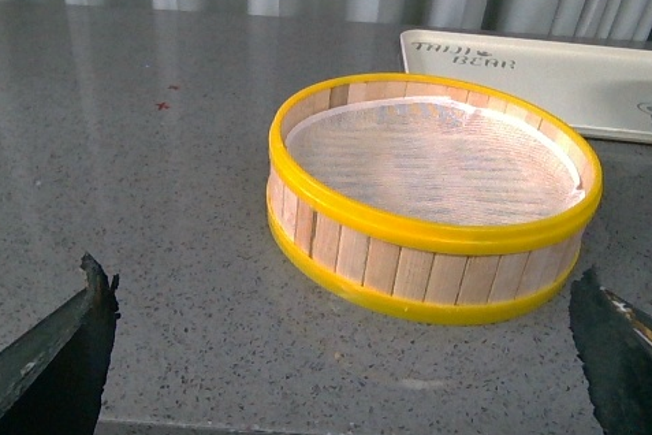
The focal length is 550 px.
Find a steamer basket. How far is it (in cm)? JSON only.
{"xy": [424, 271], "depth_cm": 29.2}
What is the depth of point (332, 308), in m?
0.317
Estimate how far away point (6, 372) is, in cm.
7.2
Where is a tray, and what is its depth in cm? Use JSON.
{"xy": [637, 95], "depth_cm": 63.3}
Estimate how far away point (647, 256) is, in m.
0.375
